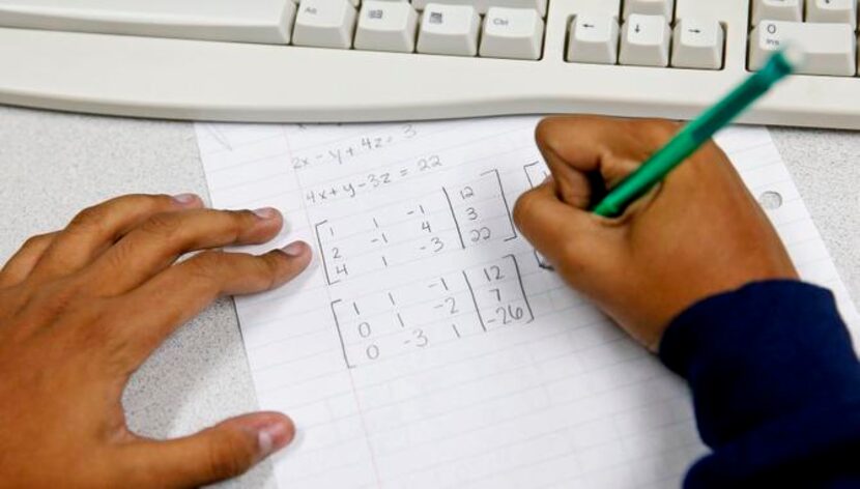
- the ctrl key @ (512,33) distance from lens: 53.3 cm
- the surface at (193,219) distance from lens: 52.2 cm
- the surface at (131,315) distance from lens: 50.0 cm
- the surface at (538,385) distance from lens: 49.9 cm
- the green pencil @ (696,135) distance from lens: 42.7 cm
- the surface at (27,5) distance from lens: 55.7 cm
